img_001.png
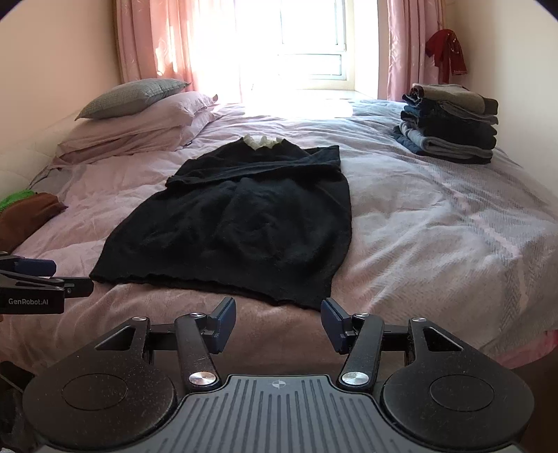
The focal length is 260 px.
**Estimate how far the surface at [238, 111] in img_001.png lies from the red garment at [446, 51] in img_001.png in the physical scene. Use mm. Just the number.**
1759

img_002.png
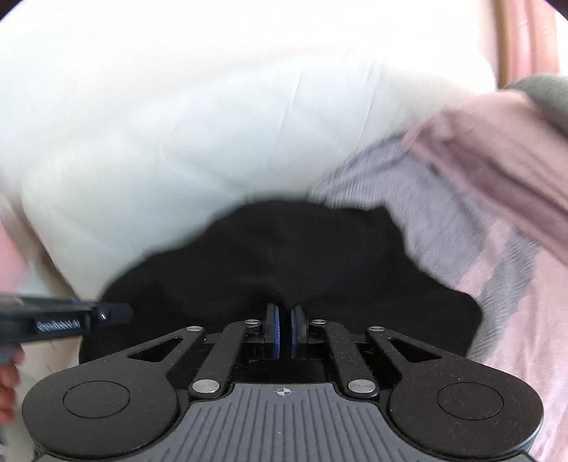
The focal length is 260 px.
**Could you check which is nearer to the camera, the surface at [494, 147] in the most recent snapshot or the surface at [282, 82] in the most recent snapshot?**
surface at [494, 147] in the most recent snapshot

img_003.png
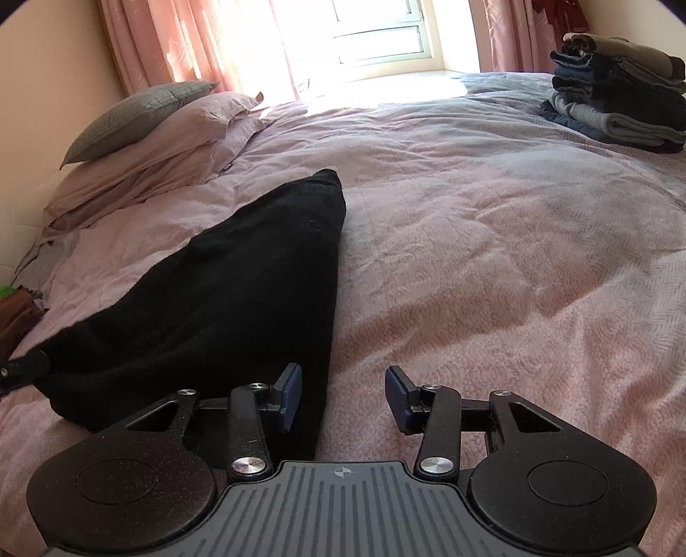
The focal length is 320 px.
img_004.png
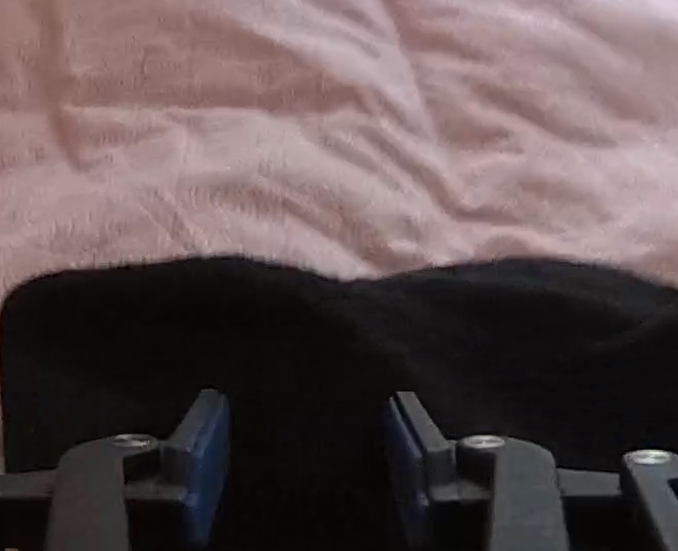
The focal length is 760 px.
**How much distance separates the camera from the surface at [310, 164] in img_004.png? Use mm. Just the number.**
348

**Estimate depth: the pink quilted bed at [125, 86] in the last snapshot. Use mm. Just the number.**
385

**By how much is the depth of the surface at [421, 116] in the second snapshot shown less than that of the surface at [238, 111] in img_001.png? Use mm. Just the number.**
680

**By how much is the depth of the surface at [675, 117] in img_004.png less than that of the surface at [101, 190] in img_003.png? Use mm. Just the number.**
231

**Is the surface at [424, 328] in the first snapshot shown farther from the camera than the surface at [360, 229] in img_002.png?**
no

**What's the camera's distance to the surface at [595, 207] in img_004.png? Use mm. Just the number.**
378

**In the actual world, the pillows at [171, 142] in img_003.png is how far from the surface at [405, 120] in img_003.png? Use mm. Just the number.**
559

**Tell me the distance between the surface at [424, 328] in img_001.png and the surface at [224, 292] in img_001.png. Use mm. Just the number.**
249

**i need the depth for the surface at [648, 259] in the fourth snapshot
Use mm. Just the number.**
350

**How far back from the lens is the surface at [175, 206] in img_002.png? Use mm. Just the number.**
408

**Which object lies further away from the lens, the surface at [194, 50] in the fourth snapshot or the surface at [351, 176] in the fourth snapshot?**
surface at [194, 50] in the fourth snapshot

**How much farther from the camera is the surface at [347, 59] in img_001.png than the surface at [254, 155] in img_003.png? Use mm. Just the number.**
1412

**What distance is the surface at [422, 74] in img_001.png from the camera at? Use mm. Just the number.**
1492

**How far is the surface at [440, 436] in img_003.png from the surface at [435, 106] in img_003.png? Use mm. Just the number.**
822

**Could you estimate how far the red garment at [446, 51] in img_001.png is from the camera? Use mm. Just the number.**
1281

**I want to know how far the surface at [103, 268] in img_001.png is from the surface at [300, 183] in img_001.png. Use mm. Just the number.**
392

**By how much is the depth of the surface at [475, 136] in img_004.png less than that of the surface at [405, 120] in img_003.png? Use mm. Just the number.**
215

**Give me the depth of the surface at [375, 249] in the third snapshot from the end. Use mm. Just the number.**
319

